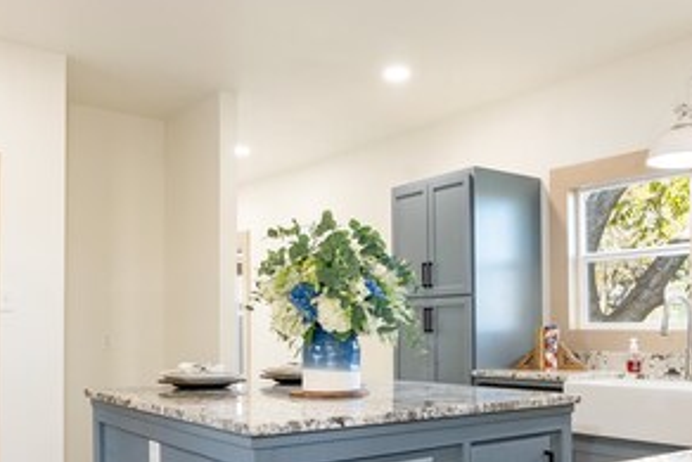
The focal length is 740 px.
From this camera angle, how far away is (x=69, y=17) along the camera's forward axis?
4.13m

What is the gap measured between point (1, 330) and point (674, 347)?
12.5 feet

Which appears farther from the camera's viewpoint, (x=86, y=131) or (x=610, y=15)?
(x=86, y=131)

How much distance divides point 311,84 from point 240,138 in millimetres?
1528

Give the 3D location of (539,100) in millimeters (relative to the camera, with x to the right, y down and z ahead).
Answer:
(1324, -865, 5147)

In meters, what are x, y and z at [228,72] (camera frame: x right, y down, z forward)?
(-0.75, -0.99, 4.93)

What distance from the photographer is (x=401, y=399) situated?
2425 millimetres

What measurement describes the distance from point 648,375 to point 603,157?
1.38 metres

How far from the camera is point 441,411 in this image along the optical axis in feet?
7.10

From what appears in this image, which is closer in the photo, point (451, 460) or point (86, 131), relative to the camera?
point (451, 460)

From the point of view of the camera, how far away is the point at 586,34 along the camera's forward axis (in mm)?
4268

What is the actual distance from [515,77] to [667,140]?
133 centimetres

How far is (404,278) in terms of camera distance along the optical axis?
8.41 feet

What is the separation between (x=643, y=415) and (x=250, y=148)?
4328 millimetres

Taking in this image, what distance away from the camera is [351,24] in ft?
13.8

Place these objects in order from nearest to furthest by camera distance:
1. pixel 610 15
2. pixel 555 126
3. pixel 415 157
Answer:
pixel 610 15, pixel 555 126, pixel 415 157

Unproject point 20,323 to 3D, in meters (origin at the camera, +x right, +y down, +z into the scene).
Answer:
(-1.86, 0.54, 4.24)

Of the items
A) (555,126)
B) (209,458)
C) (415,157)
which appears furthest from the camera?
(415,157)

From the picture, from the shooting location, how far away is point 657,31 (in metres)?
4.21

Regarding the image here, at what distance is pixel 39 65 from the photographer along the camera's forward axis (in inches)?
179

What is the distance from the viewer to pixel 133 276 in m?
5.71

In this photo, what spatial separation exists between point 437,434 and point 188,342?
11.4 feet

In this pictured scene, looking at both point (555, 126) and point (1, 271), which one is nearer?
point (1, 271)
